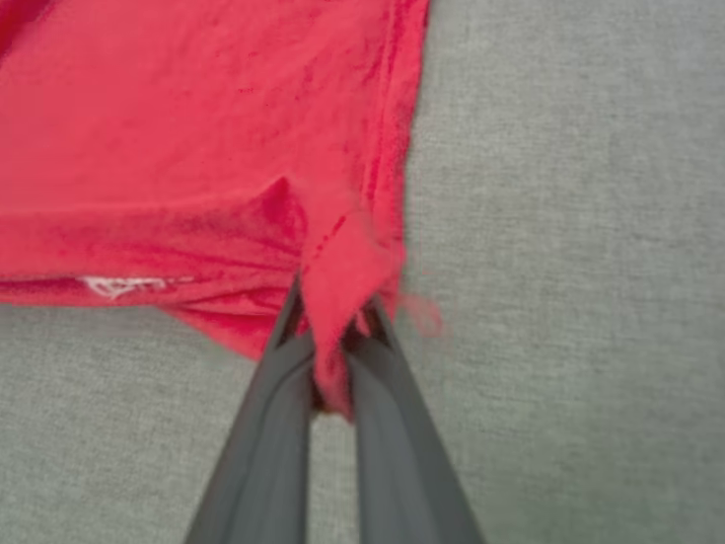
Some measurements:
Which is the far one, the point at 559,503 or the point at 60,388? Answer: point at 60,388
I want to know how far the point at 578,303 is from the camera. Measure in m. Digits only. Answer: 0.157
The point at 435,344 — depth, in m? Digits only. Answer: 0.158
